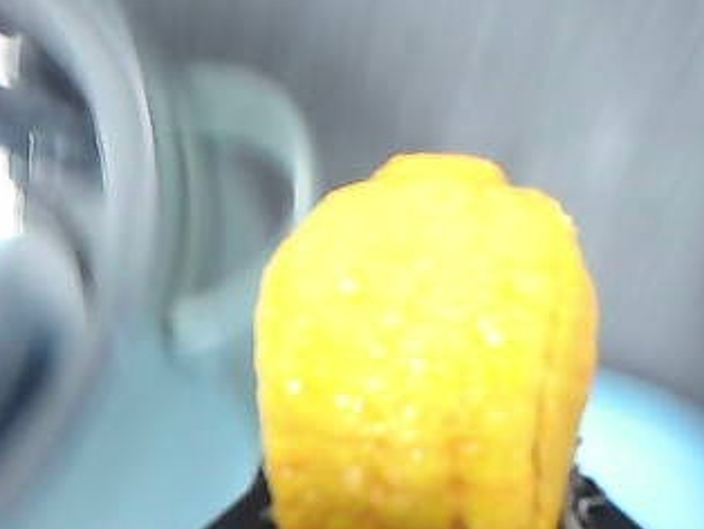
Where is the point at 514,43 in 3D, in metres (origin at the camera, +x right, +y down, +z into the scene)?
(0.064, -0.088, 0.400)

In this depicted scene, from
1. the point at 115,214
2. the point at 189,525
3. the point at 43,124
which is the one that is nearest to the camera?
the point at 115,214

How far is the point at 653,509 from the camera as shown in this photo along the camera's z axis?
1.031ft

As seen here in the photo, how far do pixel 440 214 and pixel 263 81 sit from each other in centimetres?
31.7

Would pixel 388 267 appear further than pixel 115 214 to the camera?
No

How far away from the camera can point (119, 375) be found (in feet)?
0.766

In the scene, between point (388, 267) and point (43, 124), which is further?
point (43, 124)

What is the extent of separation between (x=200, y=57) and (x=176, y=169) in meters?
0.186

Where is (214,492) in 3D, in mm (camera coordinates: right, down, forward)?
(-40, 66, 296)

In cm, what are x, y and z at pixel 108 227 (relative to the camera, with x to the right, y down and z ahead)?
(-5.7, -0.9, 24.4)

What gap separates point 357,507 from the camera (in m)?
0.099

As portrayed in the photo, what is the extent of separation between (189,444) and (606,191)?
7.22 inches

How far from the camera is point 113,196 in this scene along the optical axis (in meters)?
0.247

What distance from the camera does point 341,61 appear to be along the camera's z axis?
1.353 feet

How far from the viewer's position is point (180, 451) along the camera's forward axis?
0.268 m

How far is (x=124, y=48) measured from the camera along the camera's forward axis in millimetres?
261

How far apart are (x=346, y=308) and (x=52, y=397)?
0.474ft

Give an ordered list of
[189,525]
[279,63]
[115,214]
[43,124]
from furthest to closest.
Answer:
[279,63] > [43,124] > [189,525] > [115,214]

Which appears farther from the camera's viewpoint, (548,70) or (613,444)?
(548,70)

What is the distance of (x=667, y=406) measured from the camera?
0.310m

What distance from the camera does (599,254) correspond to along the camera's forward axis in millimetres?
359

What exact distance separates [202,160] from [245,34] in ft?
0.577

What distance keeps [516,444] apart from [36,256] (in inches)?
11.17
